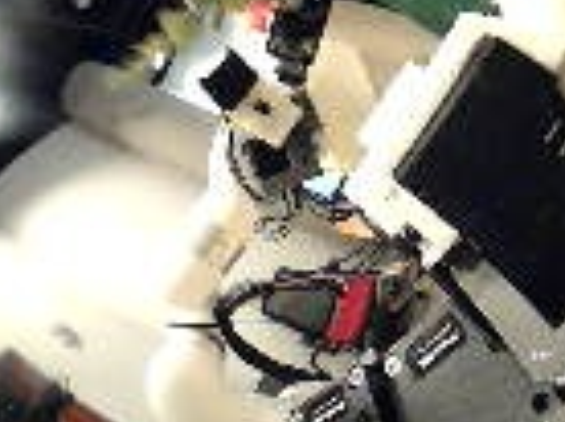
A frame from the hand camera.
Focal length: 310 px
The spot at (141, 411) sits 1.35 m from the camera.
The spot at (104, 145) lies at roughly 2.68 m from the camera.
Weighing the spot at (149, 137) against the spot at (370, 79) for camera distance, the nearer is the spot at (370, 79).
